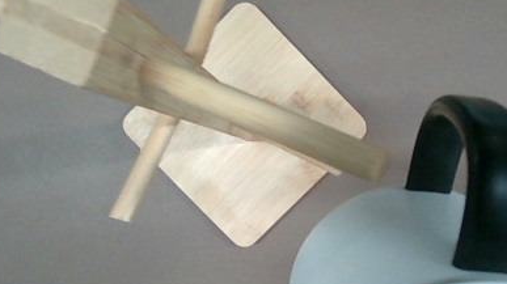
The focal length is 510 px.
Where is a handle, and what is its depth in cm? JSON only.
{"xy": [459, 123], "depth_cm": 12.3}
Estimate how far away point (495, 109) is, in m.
0.119
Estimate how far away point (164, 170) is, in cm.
45.5
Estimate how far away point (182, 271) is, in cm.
47.2
